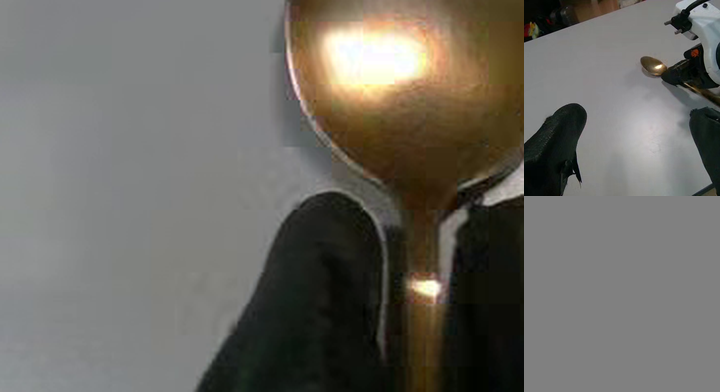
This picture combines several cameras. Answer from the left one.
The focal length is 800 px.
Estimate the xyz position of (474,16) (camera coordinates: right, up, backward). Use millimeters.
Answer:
(27, 23, -101)

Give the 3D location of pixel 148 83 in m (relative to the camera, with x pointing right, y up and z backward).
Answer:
(-0.016, 0.016, -0.119)

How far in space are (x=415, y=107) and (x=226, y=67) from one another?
3.3cm

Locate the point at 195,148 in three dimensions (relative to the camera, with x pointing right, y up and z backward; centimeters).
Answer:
(-0.9, 0.7, -11.5)

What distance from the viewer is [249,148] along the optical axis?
0.390 feet

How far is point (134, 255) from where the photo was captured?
113mm

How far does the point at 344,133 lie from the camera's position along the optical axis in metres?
0.102

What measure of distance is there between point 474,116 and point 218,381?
0.162 feet

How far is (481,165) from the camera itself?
0.099m

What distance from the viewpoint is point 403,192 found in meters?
0.100

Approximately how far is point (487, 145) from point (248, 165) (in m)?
0.037

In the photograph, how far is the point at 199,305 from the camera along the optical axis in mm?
109

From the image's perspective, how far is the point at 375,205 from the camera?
113mm

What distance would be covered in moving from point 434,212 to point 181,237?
3.5cm

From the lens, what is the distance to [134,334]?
11.0 cm

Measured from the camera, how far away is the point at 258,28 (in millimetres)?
120
